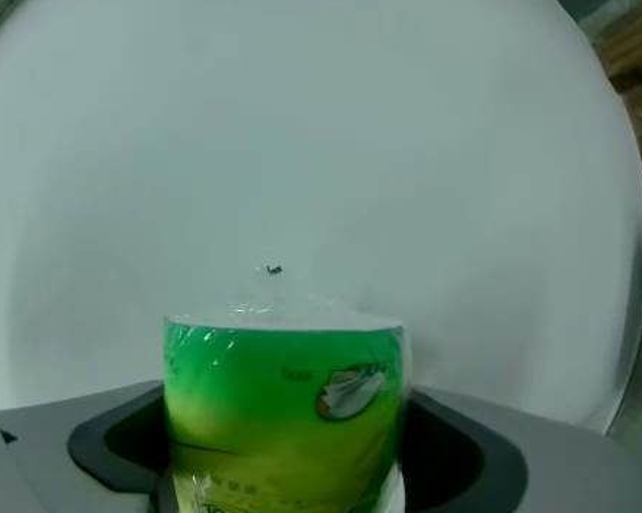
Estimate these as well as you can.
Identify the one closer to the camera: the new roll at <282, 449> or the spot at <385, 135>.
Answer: new roll at <282, 449>
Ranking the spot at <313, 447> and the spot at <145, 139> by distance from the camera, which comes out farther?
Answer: spot at <145, 139>
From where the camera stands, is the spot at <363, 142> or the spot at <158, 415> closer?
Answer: spot at <158, 415>
